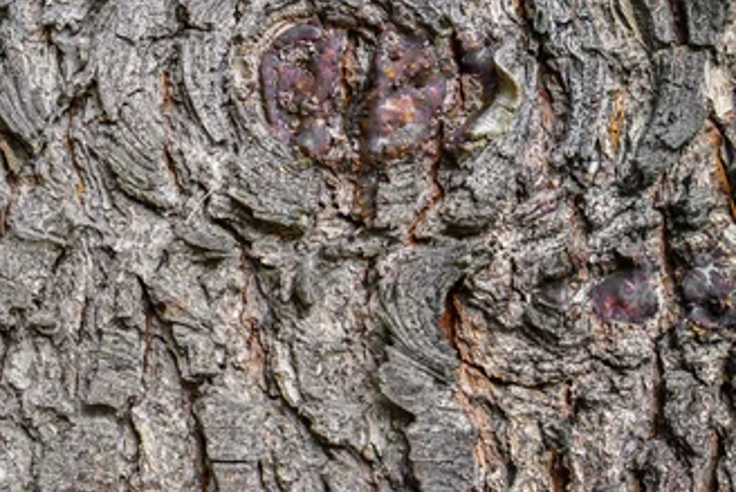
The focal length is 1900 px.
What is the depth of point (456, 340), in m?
0.676
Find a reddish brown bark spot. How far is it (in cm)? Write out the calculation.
Pixel: (306, 86)
Edge pixels: (306, 21), (310, 156)
Span in the image = √((310 - 306)² + (156 - 21)²) = 135 px
True span ≈ 4.8 cm
Distance = focal length · true span / span in the image = 1900 · 4.8 / 135 = 67.6 cm
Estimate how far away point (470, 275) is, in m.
0.674
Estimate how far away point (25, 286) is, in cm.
68.0
